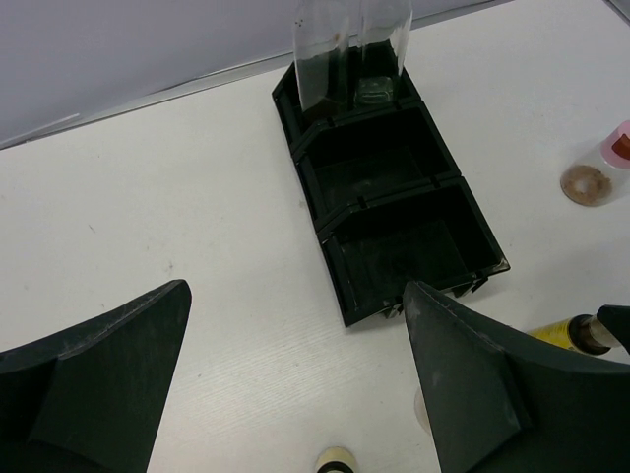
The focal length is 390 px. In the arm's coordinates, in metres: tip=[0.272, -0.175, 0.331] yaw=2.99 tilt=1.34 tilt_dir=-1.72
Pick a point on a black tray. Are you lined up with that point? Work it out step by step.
Black tray: at (427, 234)
Where the gripper would land if it went straight down: (314, 381)
Gap right in the image ≈ 0.145 m
Gap up in the image ≈ 0.178 m
Image right, in the arm's axes = (cos(yaw), sin(yaw)) = (cos(2.99), sin(2.99)) = (-0.989, 0.151)
Image up, in the arm's axes = (-sin(yaw), cos(yaw)) = (-0.151, -0.989)
Move = gap right × image right + gap up × image up = 0.145 × (-0.989, 0.151) + 0.178 × (-0.151, -0.989) = (-0.170, -0.154) m
Goal = tip + move = (0.272, -0.175) + (-0.170, -0.154) = (0.102, -0.329) m
Length of the move = √((-0.170)² + (-0.154)²) = 0.229 m
Lined up (within 0.02 m)? 0.229 ≥ 0.02, so no
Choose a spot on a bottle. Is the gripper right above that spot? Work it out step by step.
Bottle: at (322, 20)
Where the gripper would land if it went straight down: (314, 381)
Gap right in the image ≈ 0.013 m
Gap up in the image ≈ 0.325 m
Image right, in the arm's axes = (cos(yaw), sin(yaw)) = (cos(2.99), sin(2.99)) = (-0.989, 0.151)
Image up, in the arm's axes = (-sin(yaw), cos(yaw)) = (-0.151, -0.989)
Move = gap right × image right + gap up × image up = 0.013 × (-0.989, 0.151) + 0.325 × (-0.151, -0.989) = (-0.062, -0.319) m
Goal = tip + move = (0.272, -0.175) + (-0.062, -0.319) = (0.210, -0.494) m
Length of the move = √((-0.062)² + (-0.319)²) = 0.325 m
Lined up (within 0.02 m)? 0.325 ≥ 0.02, so no
